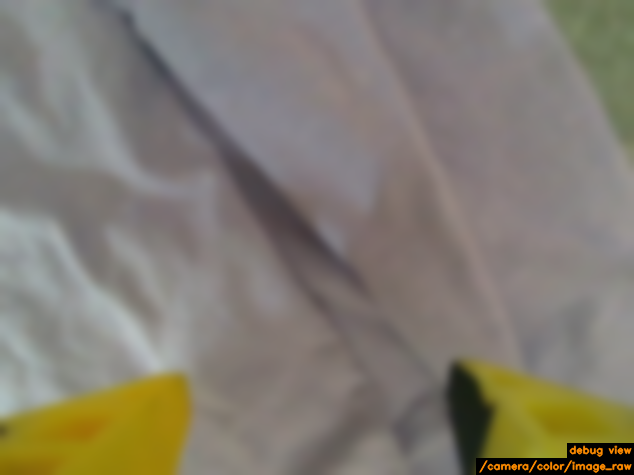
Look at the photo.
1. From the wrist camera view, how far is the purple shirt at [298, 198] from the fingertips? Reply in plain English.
The gap from the gripper tips to the purple shirt at [298, 198] is around 5.5 cm.
